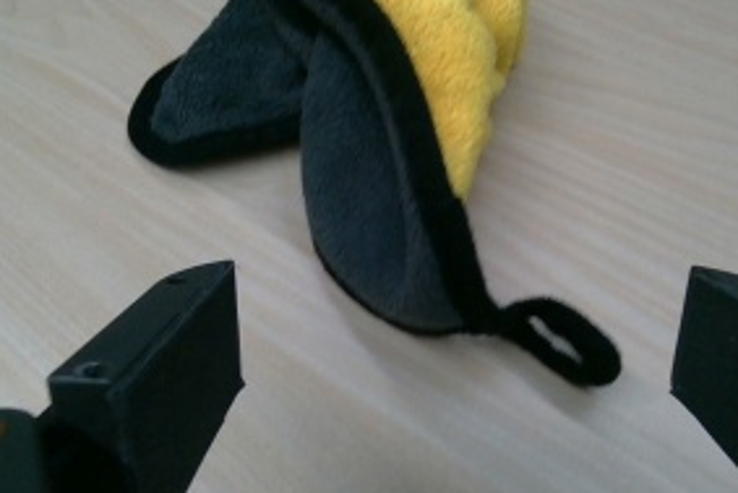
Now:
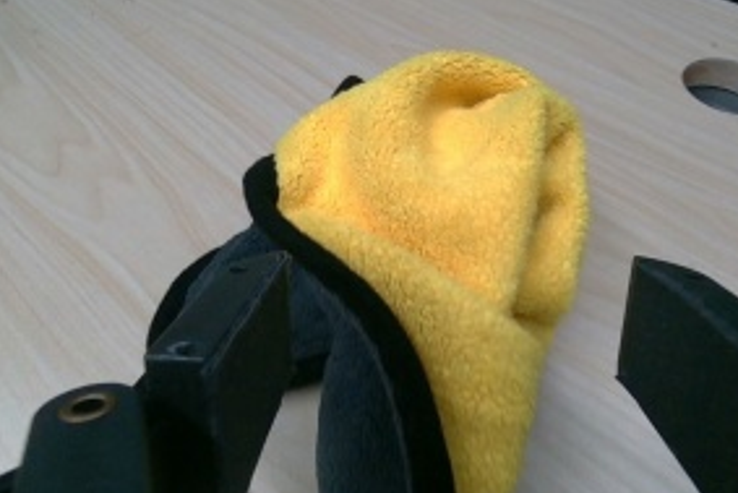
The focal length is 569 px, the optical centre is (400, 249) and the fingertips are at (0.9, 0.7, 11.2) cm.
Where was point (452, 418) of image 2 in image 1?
[425, 85]
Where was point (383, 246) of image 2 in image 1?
out of view
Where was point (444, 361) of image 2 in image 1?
[413, 41]
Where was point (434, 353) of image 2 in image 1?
[405, 35]
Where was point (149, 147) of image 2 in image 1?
out of view
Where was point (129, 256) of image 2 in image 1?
[98, 72]
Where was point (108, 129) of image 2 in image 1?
out of view
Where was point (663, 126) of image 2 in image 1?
out of view
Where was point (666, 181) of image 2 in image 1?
out of view
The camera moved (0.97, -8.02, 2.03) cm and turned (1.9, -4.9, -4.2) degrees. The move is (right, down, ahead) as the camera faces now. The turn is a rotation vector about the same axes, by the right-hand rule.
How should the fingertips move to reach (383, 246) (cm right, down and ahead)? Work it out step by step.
Same point in image 1: out of view, so can't triangulate
Depth by eye ≈ 13.4 cm
Right of the camera = (x - centre x) × depth / focal length = (383 - 400) × 13.4 / 569 = -0.4 cm
Down from the camera = (y - centre y) × depth / focal length = (246 - 249) × 13.4 / 569 = -0.1 cm
Offset = (right, down, depth) - fingertips = (-0.4, -0.1, 13.4) - (0.9, 0.7, 11.2) = (-1.3, -0.8, 2.2) cm
Between the fingers? no
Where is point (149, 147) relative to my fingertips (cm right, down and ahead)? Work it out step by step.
Same point in image 1: out of view, so can't triangulate
Depth by eye ≈ 27.7 cm
Right of the camera = (x - centre x) × depth / focal length = (149 - 400) × 27.7 / 569 = -12.2 cm
Down from the camera = (y - centre y) × depth / focal length = (147 - 249) × 27.7 / 569 = -5.0 cm
Offset = (right, down, depth) - fingertips = (-12.2, -5.0, 27.7) - (0.9, 0.7, 11.2) = (-13.1, -5.7, 16.5) cm
Between the fingers? no
